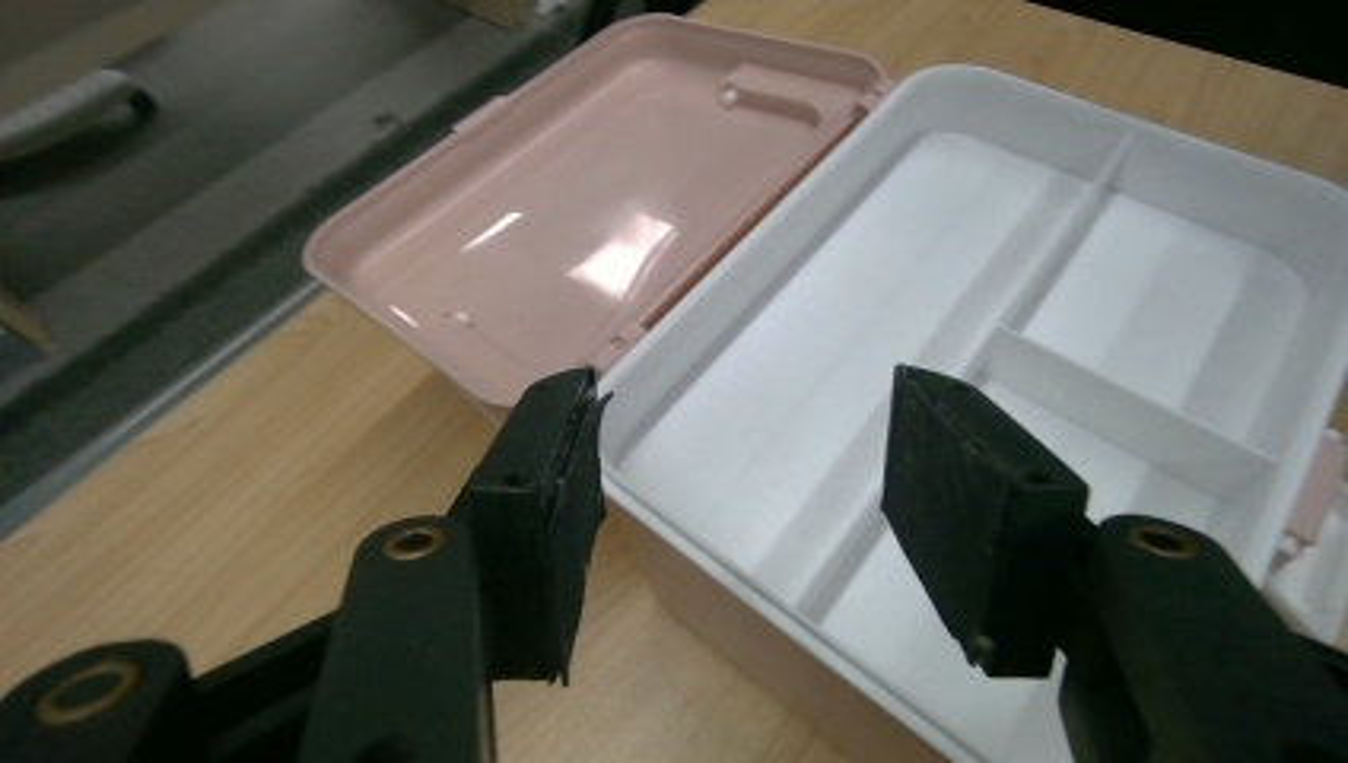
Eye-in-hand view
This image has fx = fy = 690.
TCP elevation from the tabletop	19 cm
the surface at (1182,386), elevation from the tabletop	10 cm
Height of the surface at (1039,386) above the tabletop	11 cm
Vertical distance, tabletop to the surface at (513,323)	9 cm
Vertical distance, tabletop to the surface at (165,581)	0 cm
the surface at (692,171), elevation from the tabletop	9 cm
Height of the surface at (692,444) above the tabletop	10 cm
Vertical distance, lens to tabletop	29 cm
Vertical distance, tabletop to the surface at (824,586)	10 cm
